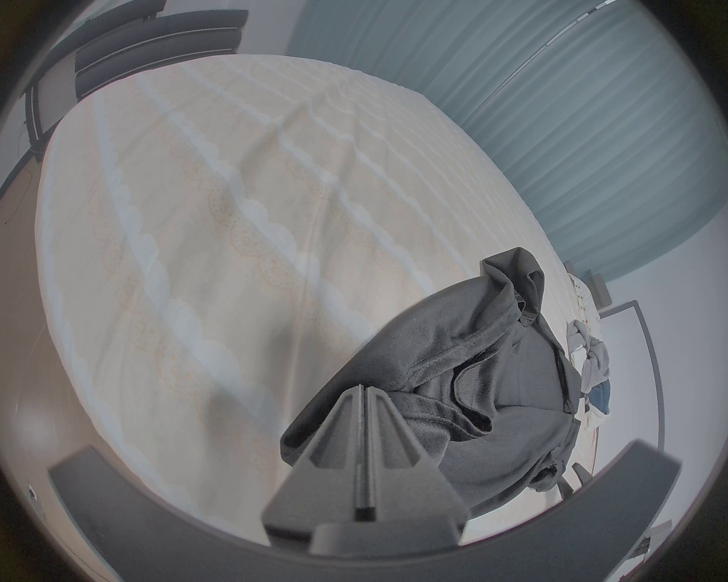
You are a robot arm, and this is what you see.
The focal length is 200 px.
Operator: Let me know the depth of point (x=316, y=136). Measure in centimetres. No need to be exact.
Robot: Its depth is about 17 cm.
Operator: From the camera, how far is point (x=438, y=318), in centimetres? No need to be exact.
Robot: Approximately 14 cm.
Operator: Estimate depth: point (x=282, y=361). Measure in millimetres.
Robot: Its depth is about 95 mm.
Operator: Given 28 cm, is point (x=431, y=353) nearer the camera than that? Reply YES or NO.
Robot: YES
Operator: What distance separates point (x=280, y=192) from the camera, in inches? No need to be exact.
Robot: 5 in, roughly.
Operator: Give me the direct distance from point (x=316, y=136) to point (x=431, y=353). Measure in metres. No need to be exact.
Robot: It's about 0.23 m.
